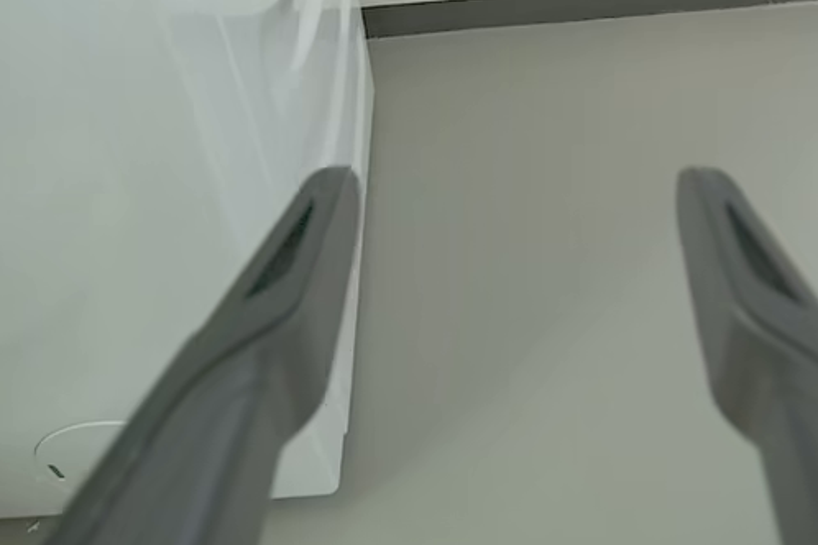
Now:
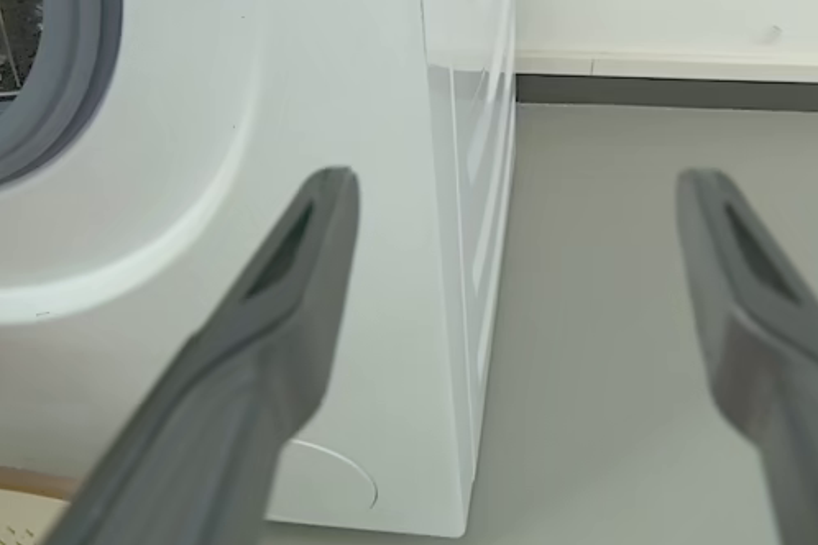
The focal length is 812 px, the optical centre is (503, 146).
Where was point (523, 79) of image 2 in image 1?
[370, 12]
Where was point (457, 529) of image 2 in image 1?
[330, 485]
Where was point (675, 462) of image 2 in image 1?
[558, 381]
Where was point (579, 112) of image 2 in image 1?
[437, 41]
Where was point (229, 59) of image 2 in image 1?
out of view
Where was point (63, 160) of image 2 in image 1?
out of view
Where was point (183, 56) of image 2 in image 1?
out of view
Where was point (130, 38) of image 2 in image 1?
out of view
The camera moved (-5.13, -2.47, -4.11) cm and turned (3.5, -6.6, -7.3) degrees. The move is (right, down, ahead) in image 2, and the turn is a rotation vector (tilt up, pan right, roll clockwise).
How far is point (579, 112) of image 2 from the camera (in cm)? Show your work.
Same point in image 1: (437, 41)
Lens distortion: small
With the camera's turn undone = (437, 41) rotated by (-3.5, 6.6, 7.3) degrees = (541, 90)
Shift in x = 541 - 579 = -38 px
Pixels from centre = 541 - 503 = 38 px
Depth = (focal length × move right - pixels from centre × move ahead) / shift = (812 × (-5.13) - 38 × (-4.11)) / (-38) = (-4165.56 - (-156.18)) / (-38) = -4009.38 / (-38) = 105.5 cm
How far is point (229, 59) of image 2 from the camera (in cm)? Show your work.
Same point in image 1: out of view, so can't triangulate
Estimated depth ≈ 36.5 cm
